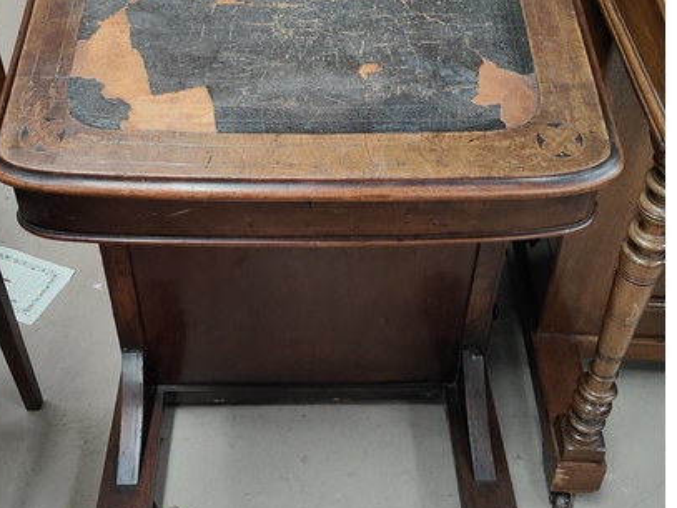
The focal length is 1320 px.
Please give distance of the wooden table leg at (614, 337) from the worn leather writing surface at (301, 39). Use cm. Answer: 48.4 centimeters
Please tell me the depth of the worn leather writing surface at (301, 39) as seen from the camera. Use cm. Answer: 124.3 centimeters
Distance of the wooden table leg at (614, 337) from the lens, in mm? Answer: 1418 millimeters
